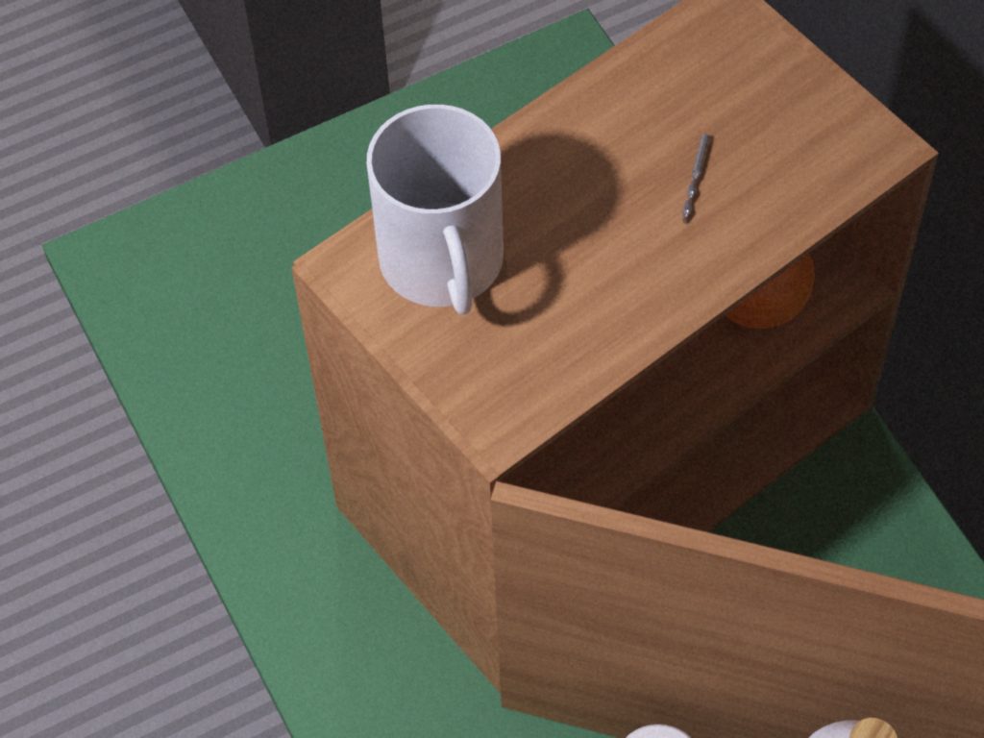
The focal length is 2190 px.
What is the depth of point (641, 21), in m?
3.01
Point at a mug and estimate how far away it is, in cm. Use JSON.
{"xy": [437, 177], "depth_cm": 149.3}
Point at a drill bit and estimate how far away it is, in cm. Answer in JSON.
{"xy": [696, 175], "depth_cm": 152.4}
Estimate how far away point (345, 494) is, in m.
1.76
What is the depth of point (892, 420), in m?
2.32
